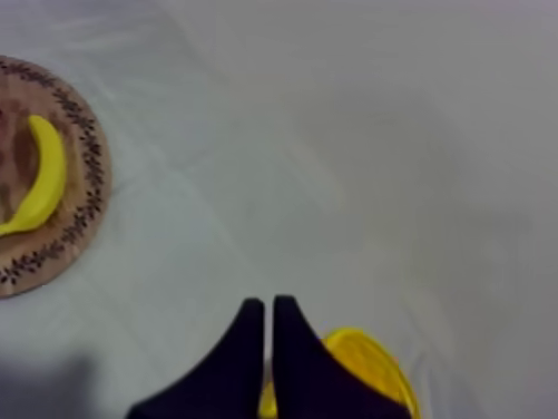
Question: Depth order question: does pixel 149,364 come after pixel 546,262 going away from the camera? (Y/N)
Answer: N

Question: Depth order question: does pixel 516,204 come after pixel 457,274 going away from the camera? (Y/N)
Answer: N

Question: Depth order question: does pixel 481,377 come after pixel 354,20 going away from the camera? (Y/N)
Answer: Y

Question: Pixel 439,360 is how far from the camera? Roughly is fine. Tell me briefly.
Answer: Close to 63 centimetres.

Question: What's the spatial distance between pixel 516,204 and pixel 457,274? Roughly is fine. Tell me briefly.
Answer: approx 15 centimetres

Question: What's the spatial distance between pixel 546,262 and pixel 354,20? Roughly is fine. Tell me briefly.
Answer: Somewhere around 45 centimetres.

